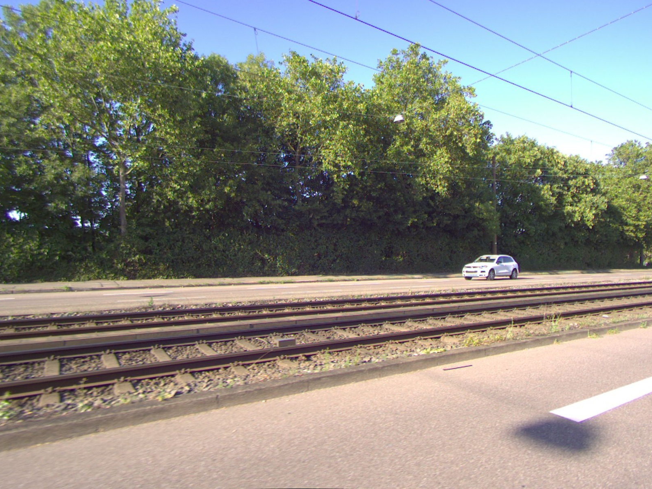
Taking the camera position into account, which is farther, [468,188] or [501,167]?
[501,167]

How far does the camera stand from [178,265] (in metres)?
24.1

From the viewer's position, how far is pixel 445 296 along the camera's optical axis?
12.1 metres

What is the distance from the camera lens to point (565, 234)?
5140cm

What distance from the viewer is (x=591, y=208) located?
50.3 metres

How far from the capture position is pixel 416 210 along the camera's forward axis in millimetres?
35751

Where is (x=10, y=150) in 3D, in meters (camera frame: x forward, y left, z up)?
(20.51, 16.74, 4.81)

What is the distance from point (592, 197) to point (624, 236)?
1258 cm

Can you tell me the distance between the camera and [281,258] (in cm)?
2815

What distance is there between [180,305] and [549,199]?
160 feet

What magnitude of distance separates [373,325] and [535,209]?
46008mm

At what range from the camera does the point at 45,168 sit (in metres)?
19.6

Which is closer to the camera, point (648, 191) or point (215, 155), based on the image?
point (215, 155)

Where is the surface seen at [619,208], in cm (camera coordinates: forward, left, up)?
(5813, -4073, 476)

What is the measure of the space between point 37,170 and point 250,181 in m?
11.8

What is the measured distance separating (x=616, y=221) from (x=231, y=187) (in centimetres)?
5743

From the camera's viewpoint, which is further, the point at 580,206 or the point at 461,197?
the point at 580,206

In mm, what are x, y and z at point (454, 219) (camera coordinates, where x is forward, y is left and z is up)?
(37928, -11891, 2270)

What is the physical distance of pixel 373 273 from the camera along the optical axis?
30.1m

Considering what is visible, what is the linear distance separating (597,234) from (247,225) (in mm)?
49479

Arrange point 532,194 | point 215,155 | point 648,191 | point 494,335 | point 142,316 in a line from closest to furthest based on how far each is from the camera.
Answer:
point 494,335 < point 142,316 < point 215,155 < point 532,194 < point 648,191

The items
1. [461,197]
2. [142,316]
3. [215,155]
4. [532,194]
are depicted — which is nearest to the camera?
[142,316]

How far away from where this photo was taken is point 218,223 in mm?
26715
